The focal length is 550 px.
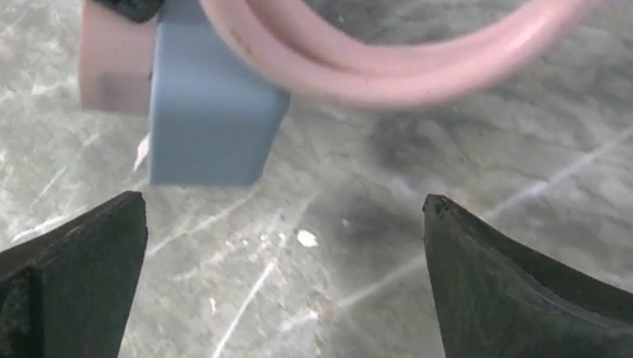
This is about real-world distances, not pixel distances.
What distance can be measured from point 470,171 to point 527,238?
2.6cm

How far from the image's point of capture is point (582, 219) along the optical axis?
0.160m

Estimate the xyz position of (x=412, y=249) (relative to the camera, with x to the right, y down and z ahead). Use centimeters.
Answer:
(3.1, 2.3, 18.0)

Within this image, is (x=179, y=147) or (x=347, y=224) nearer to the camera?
(x=179, y=147)

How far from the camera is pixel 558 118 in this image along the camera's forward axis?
16.6 cm

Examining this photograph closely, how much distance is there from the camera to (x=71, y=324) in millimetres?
104

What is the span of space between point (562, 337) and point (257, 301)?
144 millimetres

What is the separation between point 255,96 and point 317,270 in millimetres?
101

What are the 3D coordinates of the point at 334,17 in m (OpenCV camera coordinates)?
(0.007, -0.062, 0.205)

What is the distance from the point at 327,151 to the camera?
0.652 feet

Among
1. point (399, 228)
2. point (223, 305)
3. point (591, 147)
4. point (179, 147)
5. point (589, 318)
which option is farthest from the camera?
point (223, 305)

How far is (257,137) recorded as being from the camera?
11.5 cm

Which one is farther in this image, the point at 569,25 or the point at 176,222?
the point at 176,222

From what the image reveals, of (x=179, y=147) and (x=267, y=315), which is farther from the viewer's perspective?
(x=267, y=315)

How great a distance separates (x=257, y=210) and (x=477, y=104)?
8.8 cm

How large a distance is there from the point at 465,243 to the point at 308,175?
3.78 inches

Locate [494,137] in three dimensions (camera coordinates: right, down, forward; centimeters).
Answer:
(5.6, -1.3, 17.4)

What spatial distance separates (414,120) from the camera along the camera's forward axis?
0.186 metres

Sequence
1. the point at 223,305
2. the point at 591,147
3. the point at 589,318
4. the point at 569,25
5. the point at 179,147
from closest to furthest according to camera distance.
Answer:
the point at 589,318, the point at 569,25, the point at 179,147, the point at 591,147, the point at 223,305

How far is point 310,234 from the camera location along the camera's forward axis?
0.197 meters

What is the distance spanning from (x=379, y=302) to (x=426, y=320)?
1.6 centimetres

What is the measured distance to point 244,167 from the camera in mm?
126

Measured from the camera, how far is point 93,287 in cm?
11.3
